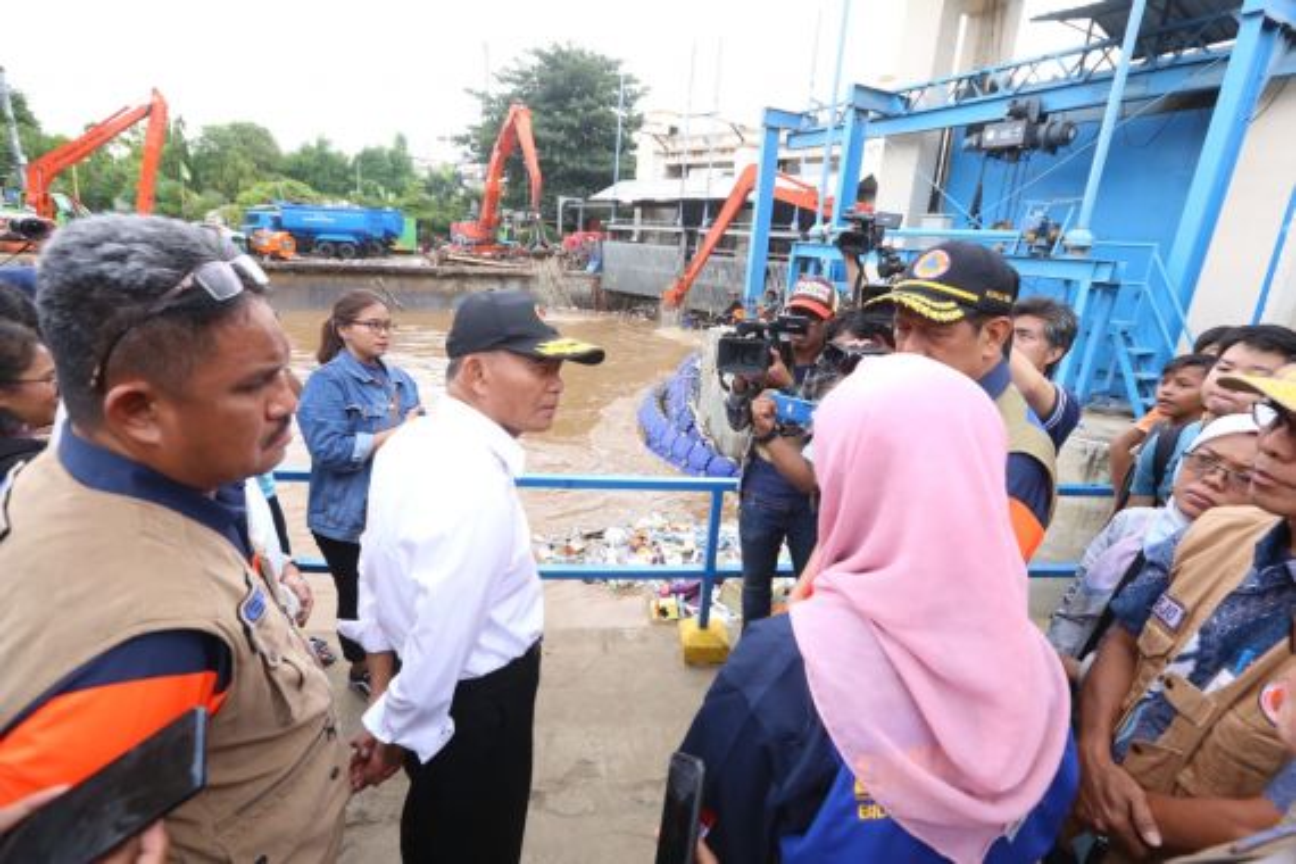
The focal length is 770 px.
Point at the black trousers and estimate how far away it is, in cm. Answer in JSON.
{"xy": [344, 585], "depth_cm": 421.2}
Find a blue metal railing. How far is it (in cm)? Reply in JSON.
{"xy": [712, 530], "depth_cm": 437.5}
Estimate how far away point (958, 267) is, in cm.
294.5
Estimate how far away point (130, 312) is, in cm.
178.4
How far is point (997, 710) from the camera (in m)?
1.882
